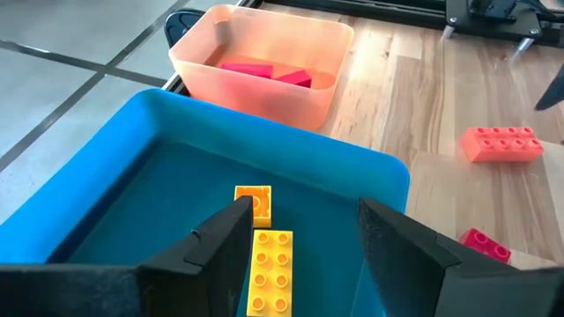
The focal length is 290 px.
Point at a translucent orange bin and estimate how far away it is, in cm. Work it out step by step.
Location: (245, 35)
Endpoints: (182, 37), (337, 80)
Size in the image = sqrt((337 - 182)^2 + (80 - 37)^2) = 161 px
Actual size: about 19.6 cm
Distance = focal length * actual size / size in the image = 290 * 19.6 / 161 = 35.3 cm
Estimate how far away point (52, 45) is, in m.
1.887
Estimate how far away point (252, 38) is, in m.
0.387
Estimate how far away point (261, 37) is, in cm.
38.1
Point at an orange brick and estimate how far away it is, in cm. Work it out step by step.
Location: (492, 144)
Endpoints: (502, 128), (502, 161)
Size in the image = 161 - 128 = 33 px
Actual size: about 3.5 cm
Distance = focal length * actual size / size in the image = 290 * 3.5 / 33 = 30.8 cm
